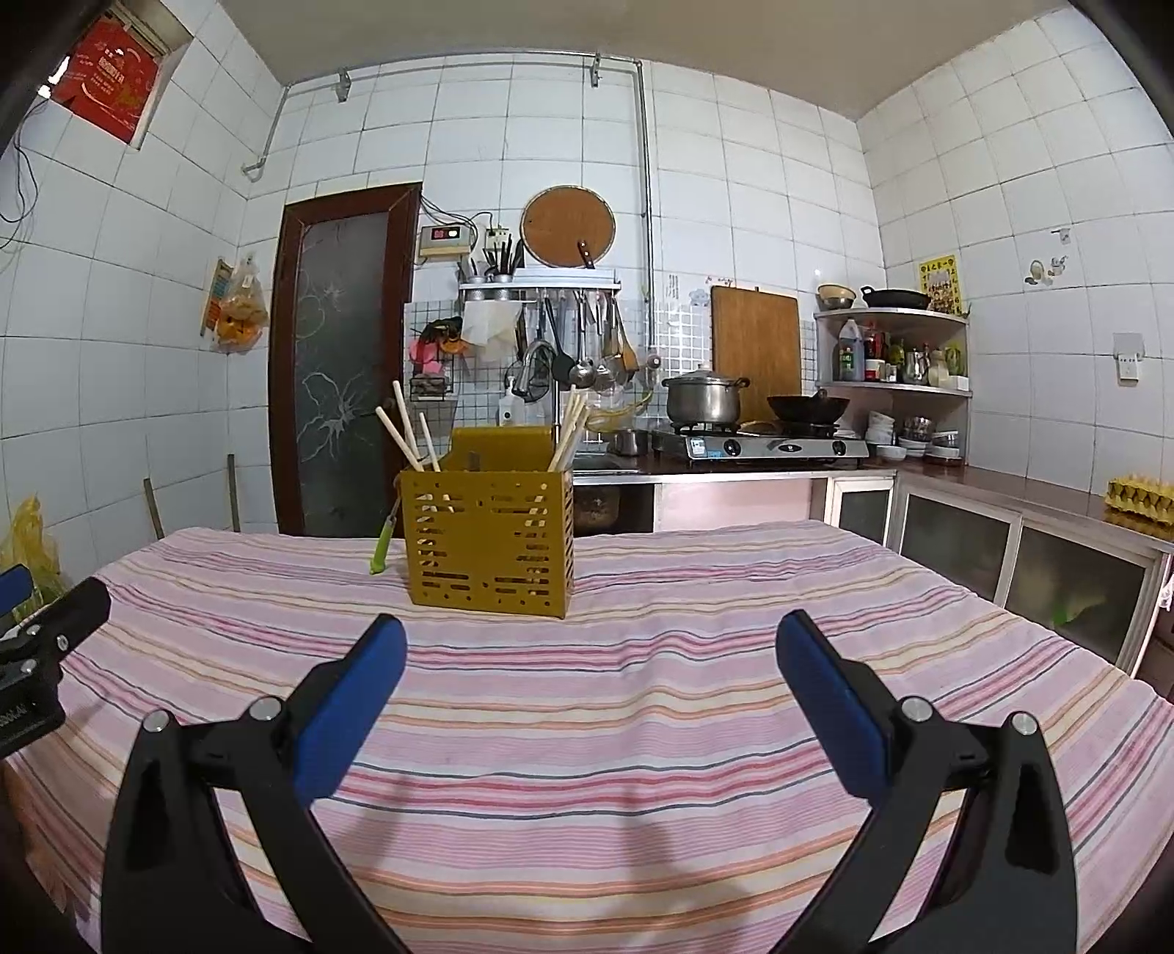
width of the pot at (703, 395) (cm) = 23.1
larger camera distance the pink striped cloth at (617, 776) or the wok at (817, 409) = wok
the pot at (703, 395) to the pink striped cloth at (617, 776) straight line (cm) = 128.7
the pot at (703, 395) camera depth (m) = 1.363
